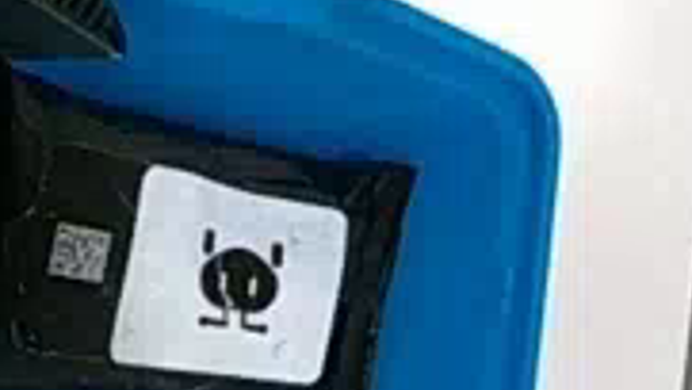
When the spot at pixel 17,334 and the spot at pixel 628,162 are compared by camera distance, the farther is the spot at pixel 628,162.
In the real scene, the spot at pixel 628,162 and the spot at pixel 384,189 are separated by 0.162 m, point to point.
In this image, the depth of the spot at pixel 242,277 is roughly 0.251 m.
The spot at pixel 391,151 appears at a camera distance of 0.279 m.
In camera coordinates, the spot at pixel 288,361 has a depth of 0.256 m.
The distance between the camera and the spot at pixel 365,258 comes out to 0.274 m.
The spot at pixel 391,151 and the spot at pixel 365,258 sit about 0.037 m from each other.
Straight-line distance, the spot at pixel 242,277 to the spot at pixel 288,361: 0.030 m.
